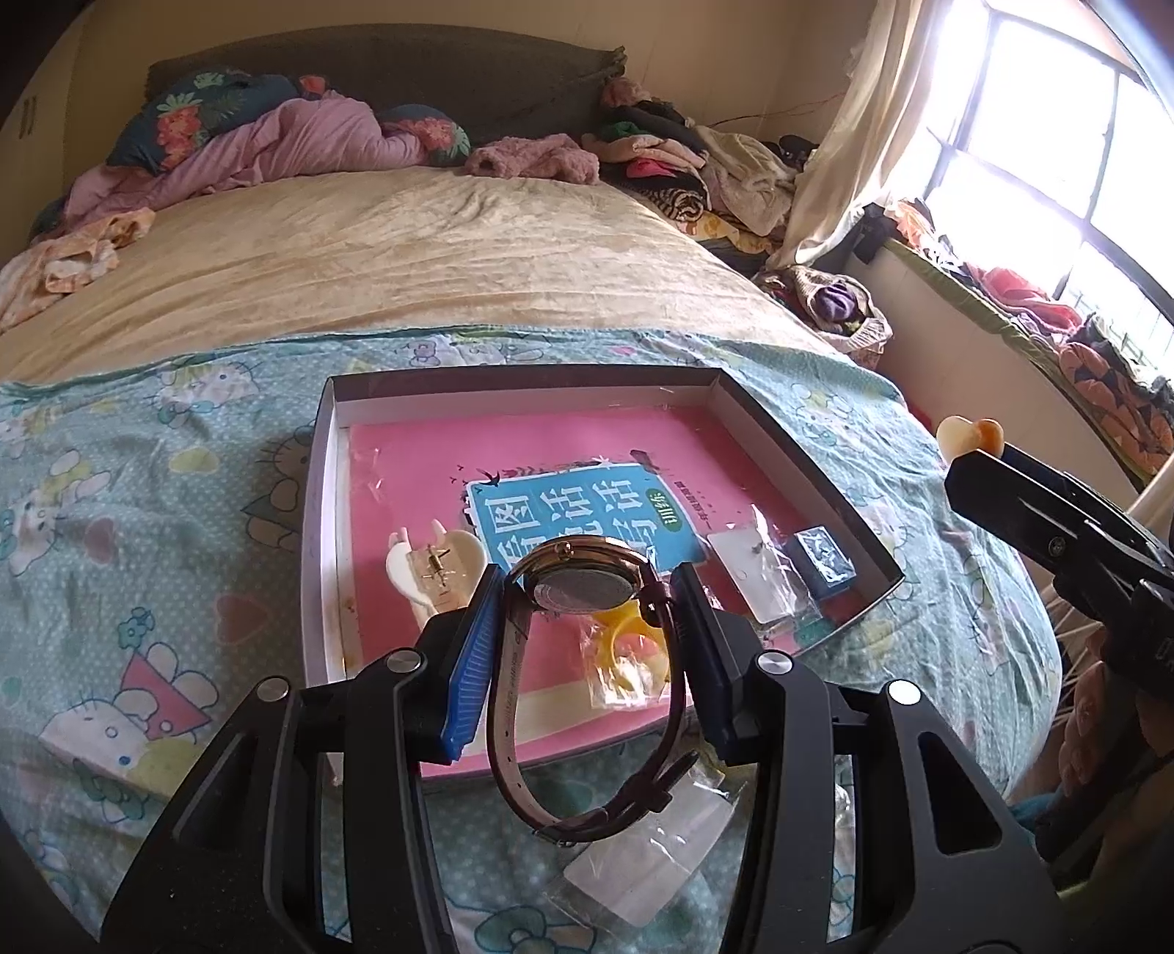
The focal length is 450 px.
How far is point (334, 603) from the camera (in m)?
0.172
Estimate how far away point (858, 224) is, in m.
1.453
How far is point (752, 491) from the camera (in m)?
0.303
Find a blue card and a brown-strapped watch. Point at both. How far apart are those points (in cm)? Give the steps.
Blue card: at (621, 501), depth ≈ 26.1 cm
Brown-strapped watch: at (569, 574), depth ≈ 11.0 cm
Offset in the image plane ≈ 2.6 cm
Depth offset = 26.1 − 11.0 = 15.1 cm
Distance = √(offset in the image plane² + depth offset²) = √(2.6² + 15.1²) = 15.3 cm
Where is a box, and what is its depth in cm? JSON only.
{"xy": [401, 442], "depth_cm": 25.9}
